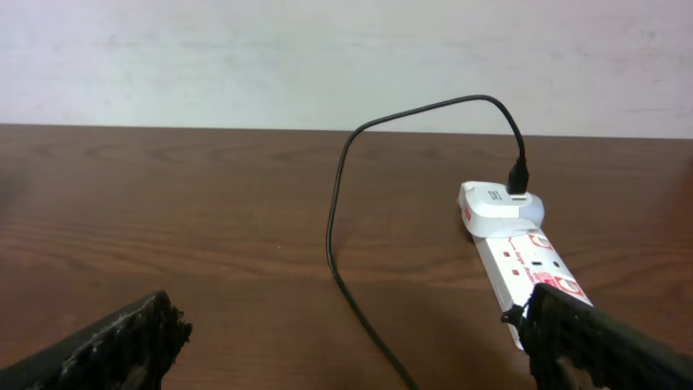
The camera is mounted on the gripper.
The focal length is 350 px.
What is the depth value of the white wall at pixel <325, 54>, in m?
0.549 m
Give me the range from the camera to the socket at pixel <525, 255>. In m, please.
0.306 m
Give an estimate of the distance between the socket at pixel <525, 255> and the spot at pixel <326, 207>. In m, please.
0.211 m
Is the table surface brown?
Yes, the table surface is brown.
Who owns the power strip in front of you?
Can't tell from the photo.
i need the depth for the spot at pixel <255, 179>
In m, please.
0.470 m
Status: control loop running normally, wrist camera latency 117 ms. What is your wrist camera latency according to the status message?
117 ms.
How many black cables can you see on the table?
One cable.
